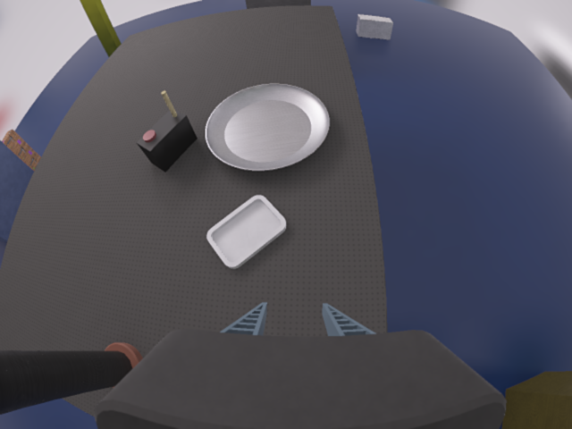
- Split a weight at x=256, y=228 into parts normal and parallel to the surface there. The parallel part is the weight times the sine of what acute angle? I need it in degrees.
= 0
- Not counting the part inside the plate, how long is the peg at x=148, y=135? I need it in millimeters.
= 7
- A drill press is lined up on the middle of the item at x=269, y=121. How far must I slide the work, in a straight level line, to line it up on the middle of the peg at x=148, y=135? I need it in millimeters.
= 237
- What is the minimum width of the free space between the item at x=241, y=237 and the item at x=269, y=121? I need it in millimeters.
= 45
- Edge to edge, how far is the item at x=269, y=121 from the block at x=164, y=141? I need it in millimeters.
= 29
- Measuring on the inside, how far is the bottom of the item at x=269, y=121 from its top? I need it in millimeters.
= 24
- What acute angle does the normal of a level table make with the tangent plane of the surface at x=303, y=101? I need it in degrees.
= 62
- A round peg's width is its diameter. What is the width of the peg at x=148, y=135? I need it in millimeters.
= 28
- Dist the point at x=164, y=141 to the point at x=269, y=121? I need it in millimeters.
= 227
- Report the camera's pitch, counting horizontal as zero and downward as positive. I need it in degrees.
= 64
